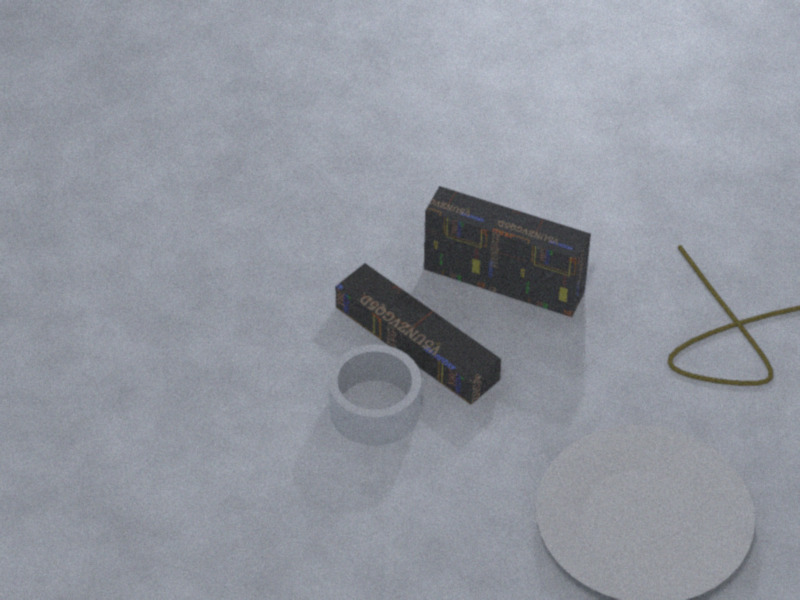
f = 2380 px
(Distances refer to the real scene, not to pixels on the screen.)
Measured point to point, the spot at pixel (x=382, y=295) and the spot at pixel (x=363, y=562) are 1 ft apart.
The distance of the spot at pixel (x=774, y=504) from the spot at pixel (x=608, y=327) is about 1 ft.
Looking through the camera, the spot at pixel (x=774, y=504) is about 8 ft away.
From where the picture was taken, the box near (x=506, y=251) is about 8 ft away.
From the viewpoint of this photo, the spot at pixel (x=577, y=235) is 8 ft away.
